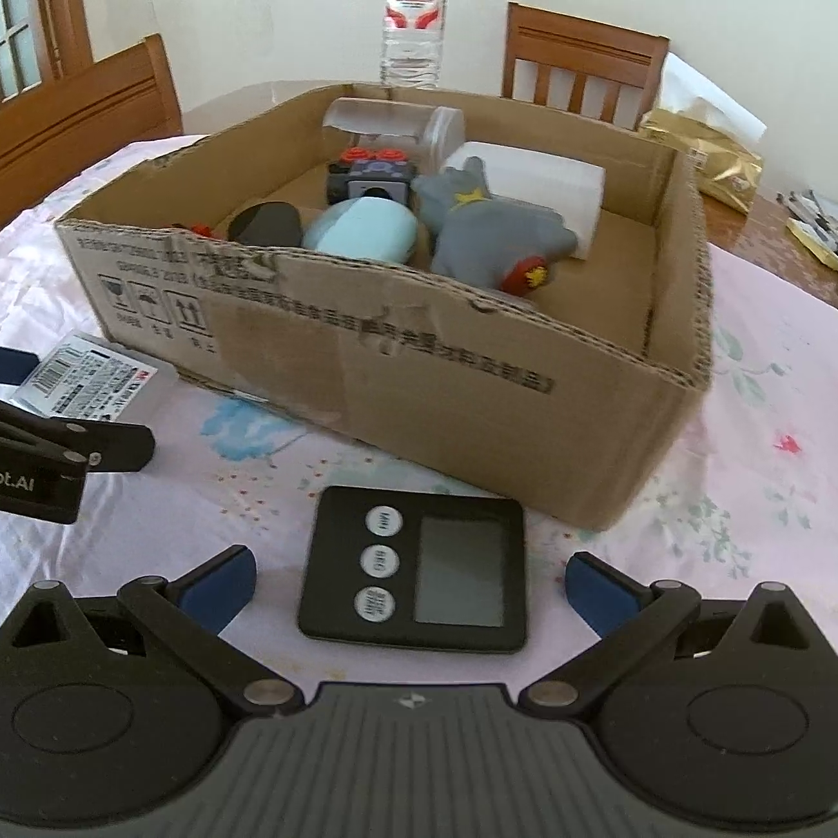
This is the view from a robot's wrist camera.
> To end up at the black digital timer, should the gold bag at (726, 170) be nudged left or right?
left
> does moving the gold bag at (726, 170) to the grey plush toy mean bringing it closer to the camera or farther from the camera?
closer
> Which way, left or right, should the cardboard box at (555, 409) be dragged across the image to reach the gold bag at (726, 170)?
right
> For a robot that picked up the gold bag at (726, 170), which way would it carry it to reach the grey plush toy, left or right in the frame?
left
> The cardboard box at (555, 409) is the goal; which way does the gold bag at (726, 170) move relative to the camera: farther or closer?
closer
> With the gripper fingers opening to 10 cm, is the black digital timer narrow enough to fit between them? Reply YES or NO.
YES
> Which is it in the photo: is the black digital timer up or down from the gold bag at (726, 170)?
down
